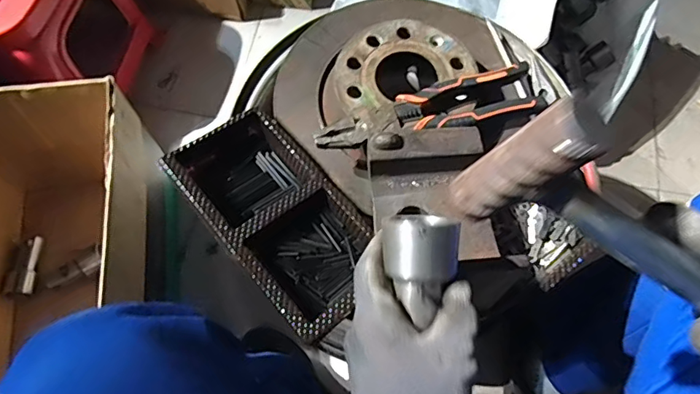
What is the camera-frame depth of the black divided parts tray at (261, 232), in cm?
46.6
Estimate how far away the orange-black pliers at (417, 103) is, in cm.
46.8
